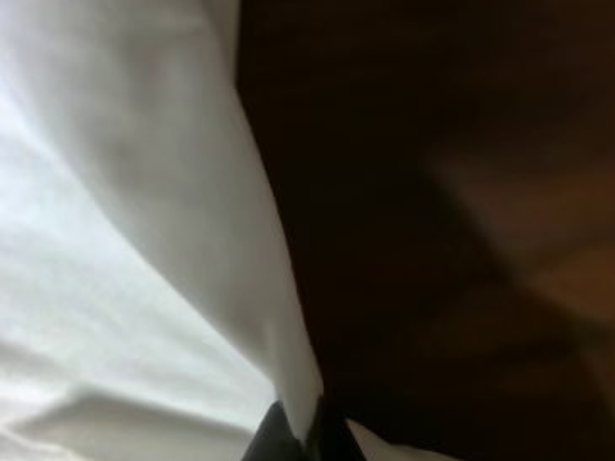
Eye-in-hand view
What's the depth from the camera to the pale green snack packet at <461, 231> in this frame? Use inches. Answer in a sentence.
I can't spot any pale green snack packet.

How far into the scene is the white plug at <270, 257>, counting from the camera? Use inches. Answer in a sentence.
I don't see a white plug.

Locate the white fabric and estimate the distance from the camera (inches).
<108, 229>, 5.5 inches

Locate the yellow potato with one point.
I don't see a yellow potato.

